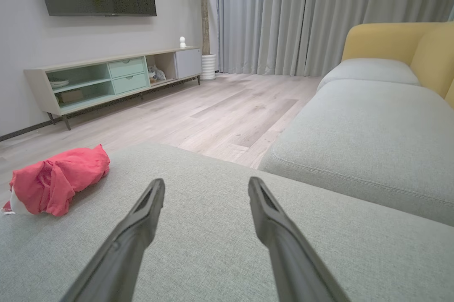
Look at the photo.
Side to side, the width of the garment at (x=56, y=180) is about 0.090m.
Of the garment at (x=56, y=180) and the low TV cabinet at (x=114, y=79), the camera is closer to the garment.
